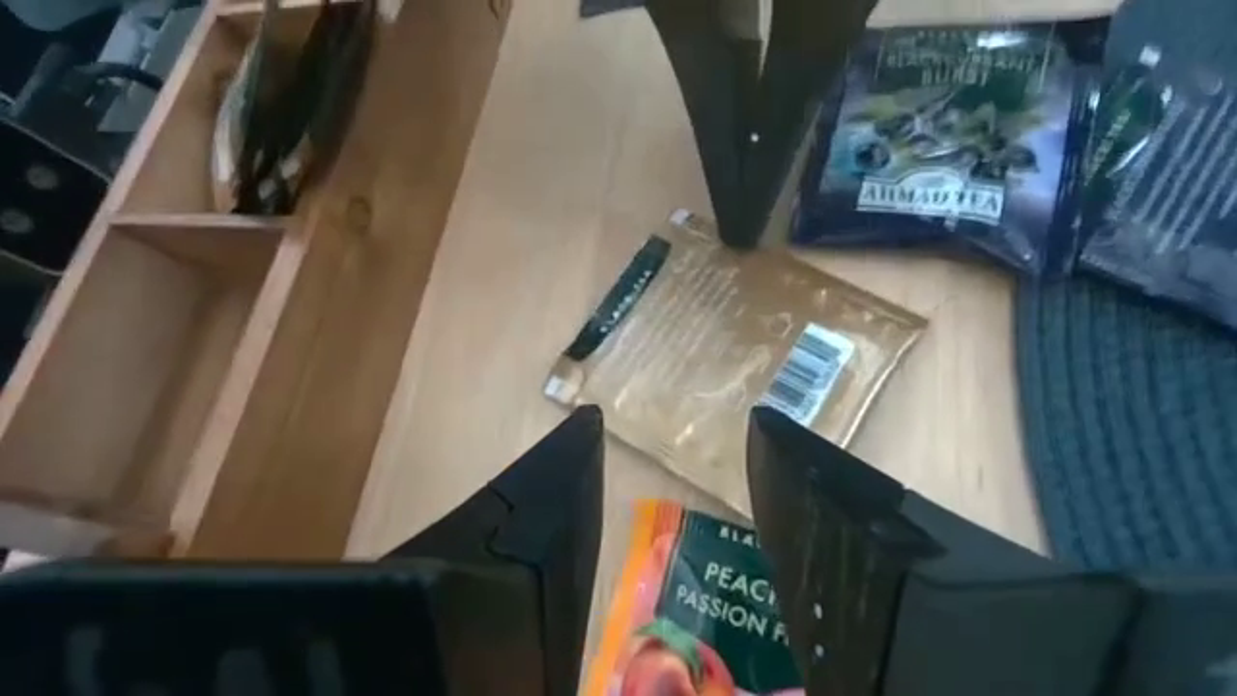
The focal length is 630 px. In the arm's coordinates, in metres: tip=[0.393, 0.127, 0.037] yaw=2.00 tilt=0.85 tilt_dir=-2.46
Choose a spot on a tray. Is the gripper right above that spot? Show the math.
Tray: pixel (213, 231)
Going straight down, the gripper lands at: (712, 502)
Offset right in the image ~ -0.119 m
Offset up in the image ~ 0.068 m
Image right, in the arm's axes = (cos(yaw), sin(yaw)) = (cos(2.00), sin(2.00)) = (-0.416, 0.909)
Image up, in the arm's axes = (-sin(yaw), cos(yaw)) = (-0.909, -0.416)
Move = offset right * image right + offset up * image up = -0.119 * (-0.416, 0.909) + 0.068 * (-0.909, -0.416) = (-0.012, -0.136) m
Goal = tip + move = (0.393, 0.127) + (-0.012, -0.136) = (0.381, -0.009) m
Length of the move = sqrt((-0.012)**2 + (-0.136)**2) = 0.137 m
Lined up (within 0.02 m)? 0.137 >= 0.02, so no
